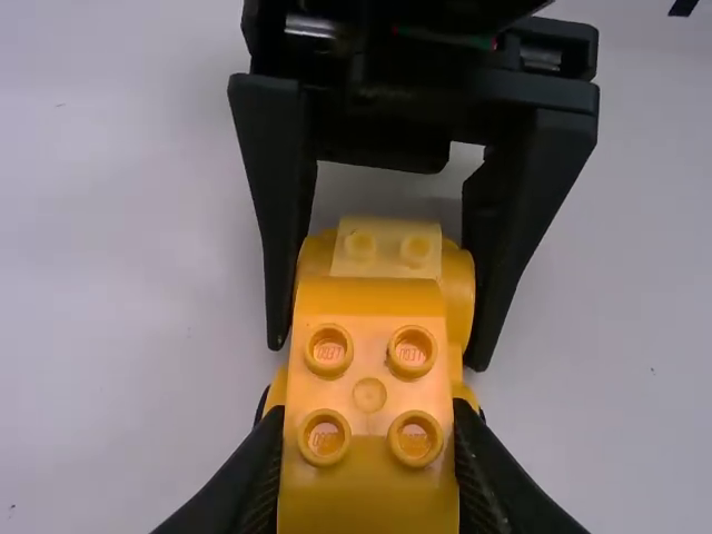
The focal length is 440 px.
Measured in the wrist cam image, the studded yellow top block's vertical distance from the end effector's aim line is 15 millimeters up.
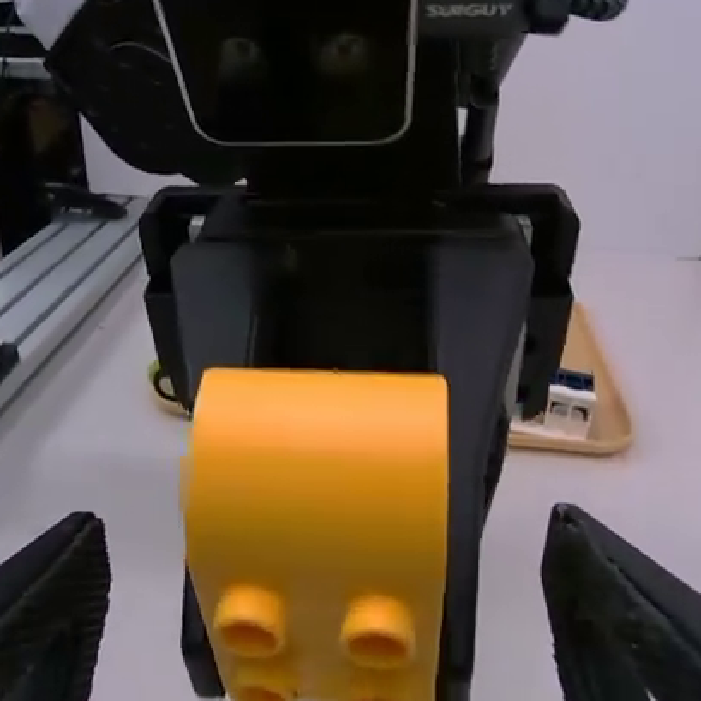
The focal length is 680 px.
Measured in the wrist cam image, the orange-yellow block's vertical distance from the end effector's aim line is 14 millimeters up.
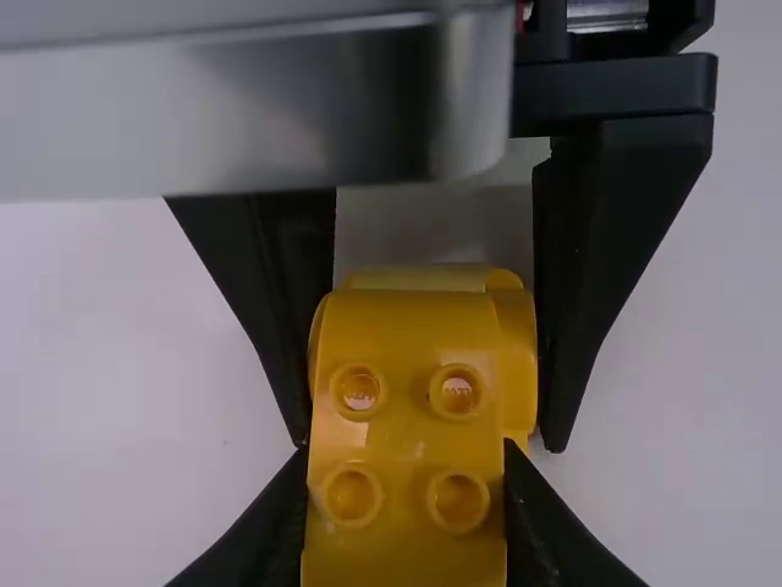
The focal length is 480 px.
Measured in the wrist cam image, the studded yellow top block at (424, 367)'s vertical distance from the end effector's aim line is 28 millimeters up.
